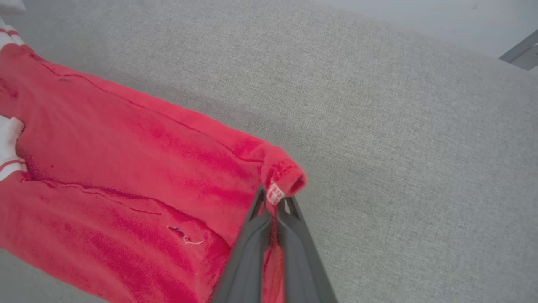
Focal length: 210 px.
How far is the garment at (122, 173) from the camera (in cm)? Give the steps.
Actual size ≈ 19.2 cm
Edge pixels: (73, 285), (156, 98)
Apparent size = √((156 − 73)² + (285 − 98)²) = 205 px
Depth = focal length × actual size / apparent size = 210 × 19.2 / 205 = 19.7 cm
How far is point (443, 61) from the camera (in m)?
0.229
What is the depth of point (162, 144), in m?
0.196
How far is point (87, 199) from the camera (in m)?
0.196
